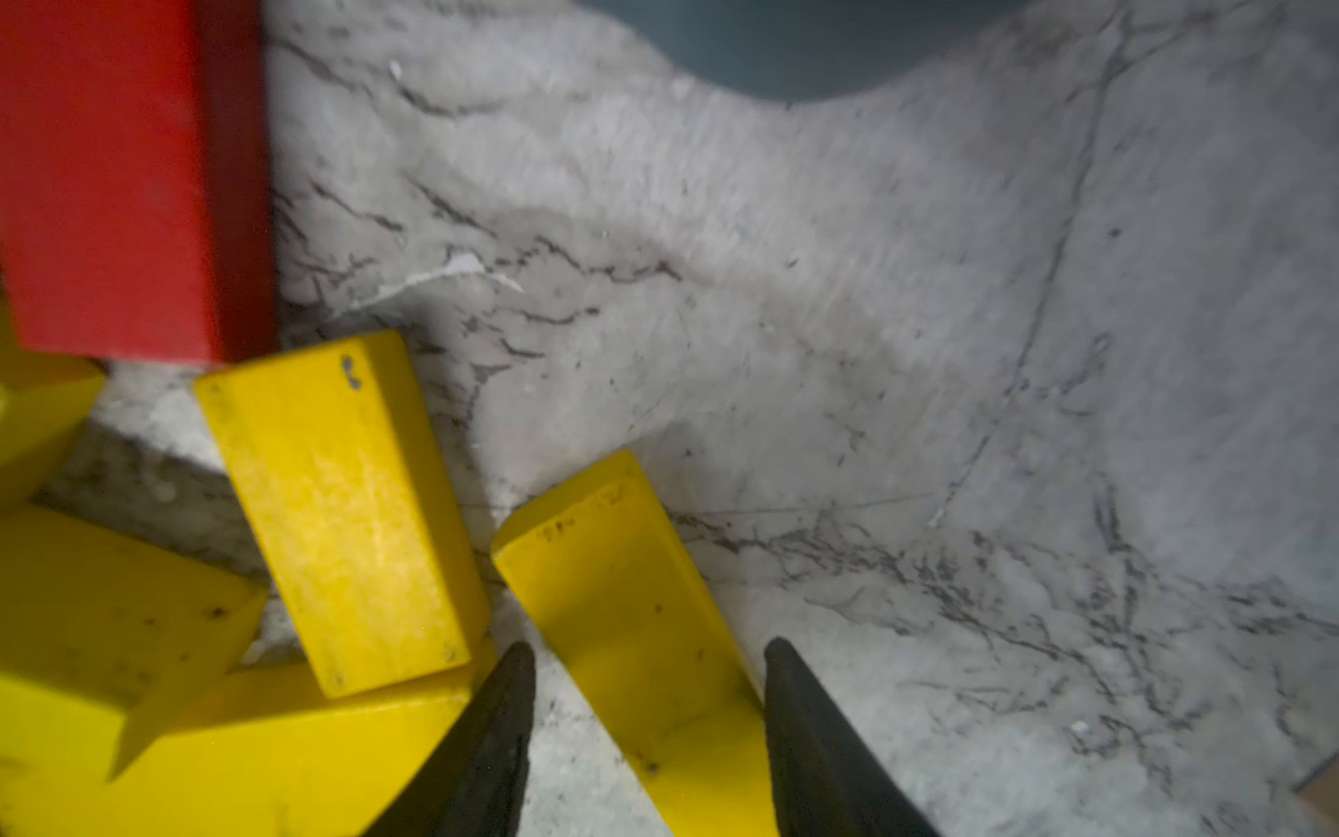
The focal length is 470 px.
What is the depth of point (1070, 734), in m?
0.123
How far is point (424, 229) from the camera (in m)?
0.086
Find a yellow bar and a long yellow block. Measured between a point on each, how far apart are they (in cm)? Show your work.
Yellow bar: at (318, 416), depth ≈ 7.7 cm
Long yellow block: at (593, 562), depth ≈ 8.8 cm
Gap in the image plane ≈ 5.1 cm
Depth gap = 8.8 - 7.7 = 1.1 cm
Straight-line distance = √(gap in the image plane² + depth gap²) = √(5.1² + 1.1²) = 5.2 cm
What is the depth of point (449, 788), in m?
0.060
